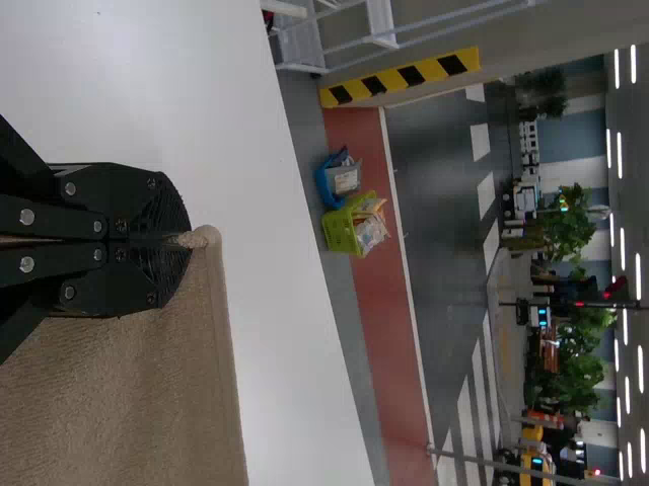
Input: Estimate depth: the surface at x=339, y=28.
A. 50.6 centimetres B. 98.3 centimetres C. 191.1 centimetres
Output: C
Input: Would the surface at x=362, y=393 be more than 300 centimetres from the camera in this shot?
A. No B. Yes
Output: A
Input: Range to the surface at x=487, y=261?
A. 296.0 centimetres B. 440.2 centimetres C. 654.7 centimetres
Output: C
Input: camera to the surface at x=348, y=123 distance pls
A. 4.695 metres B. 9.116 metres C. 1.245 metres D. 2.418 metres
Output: D
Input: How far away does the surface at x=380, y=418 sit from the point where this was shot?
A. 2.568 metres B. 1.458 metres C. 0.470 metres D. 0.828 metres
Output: A
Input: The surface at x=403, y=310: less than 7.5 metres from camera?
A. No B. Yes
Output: B
